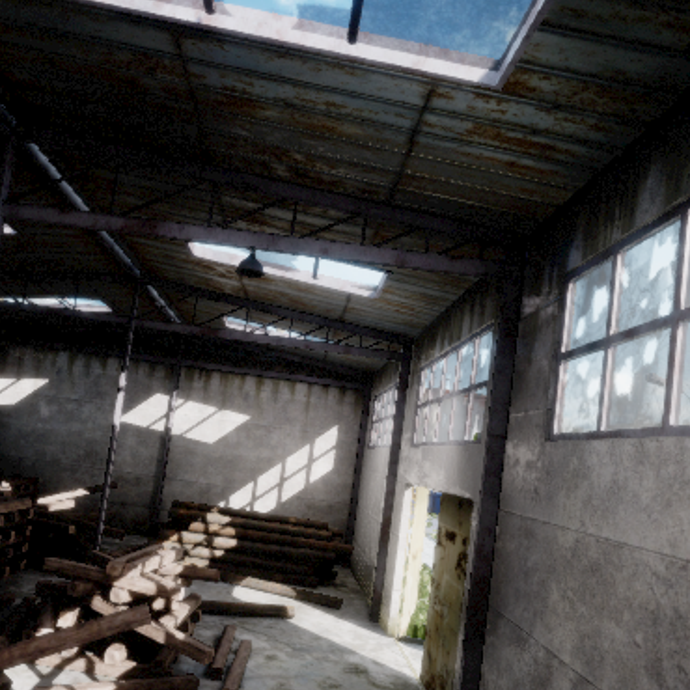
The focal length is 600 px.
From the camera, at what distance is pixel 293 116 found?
24.8 ft

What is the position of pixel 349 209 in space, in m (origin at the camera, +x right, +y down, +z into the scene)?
(0.00, -1.99, 9.31)

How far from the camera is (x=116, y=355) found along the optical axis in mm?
23965

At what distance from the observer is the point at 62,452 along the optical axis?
76.0ft

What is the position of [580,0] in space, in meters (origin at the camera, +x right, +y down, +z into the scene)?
(1.78, -2.65, 5.27)

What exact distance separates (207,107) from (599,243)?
4913 millimetres

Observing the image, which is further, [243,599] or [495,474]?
[243,599]

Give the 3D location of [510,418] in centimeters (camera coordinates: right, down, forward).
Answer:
(230, 110, 890)

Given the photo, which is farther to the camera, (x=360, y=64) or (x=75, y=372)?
(x=75, y=372)

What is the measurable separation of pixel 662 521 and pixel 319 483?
19711 mm

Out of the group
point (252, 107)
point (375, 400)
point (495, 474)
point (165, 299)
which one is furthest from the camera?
point (375, 400)

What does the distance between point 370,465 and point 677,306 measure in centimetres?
1711

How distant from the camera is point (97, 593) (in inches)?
389

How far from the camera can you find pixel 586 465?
652 cm

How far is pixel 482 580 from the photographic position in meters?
8.52

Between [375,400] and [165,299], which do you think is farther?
[375,400]

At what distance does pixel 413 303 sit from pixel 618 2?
29.6ft

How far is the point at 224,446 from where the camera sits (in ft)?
78.4

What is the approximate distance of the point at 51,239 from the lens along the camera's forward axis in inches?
554

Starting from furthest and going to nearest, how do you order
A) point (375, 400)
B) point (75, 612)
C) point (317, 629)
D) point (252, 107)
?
1. point (375, 400)
2. point (317, 629)
3. point (75, 612)
4. point (252, 107)

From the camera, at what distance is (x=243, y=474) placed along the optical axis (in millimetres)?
23780

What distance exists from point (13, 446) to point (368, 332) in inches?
636

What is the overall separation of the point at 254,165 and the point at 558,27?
4.60 m
